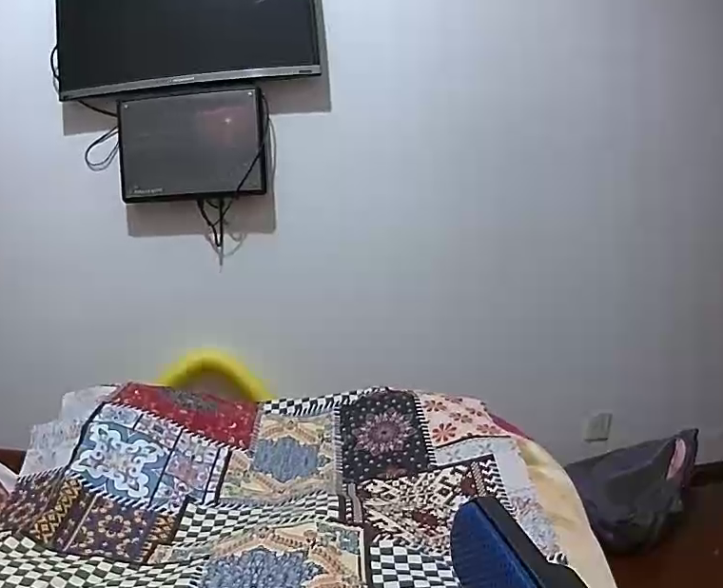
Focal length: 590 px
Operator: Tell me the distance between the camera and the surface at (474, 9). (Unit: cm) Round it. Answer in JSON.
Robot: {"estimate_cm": 152}
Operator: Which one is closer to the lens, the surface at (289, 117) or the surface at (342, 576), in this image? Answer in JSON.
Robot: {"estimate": "surface at (342, 576)"}
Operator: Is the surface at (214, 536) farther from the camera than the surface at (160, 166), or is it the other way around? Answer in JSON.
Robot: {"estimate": "surface at (160, 166)"}
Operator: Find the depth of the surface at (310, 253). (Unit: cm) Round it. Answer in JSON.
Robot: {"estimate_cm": 159}
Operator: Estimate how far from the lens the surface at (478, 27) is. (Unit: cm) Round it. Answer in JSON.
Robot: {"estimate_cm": 153}
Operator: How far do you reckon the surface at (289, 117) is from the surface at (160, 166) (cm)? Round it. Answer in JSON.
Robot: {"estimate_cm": 37}
